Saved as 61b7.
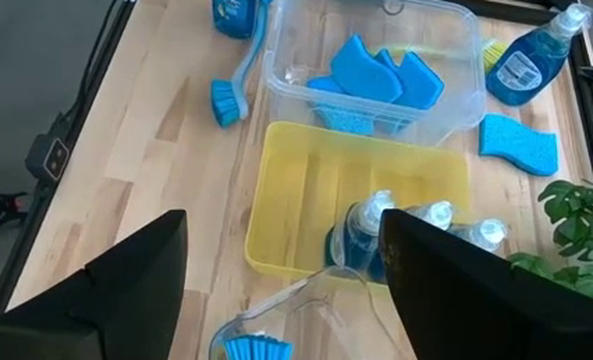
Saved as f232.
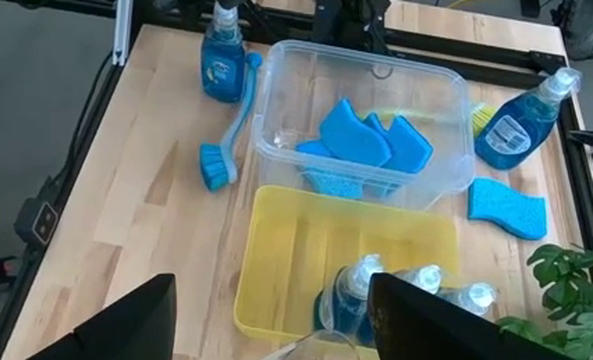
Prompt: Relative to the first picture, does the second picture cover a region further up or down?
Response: up

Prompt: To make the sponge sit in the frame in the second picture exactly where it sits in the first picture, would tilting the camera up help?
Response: no

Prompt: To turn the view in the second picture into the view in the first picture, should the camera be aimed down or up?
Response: down

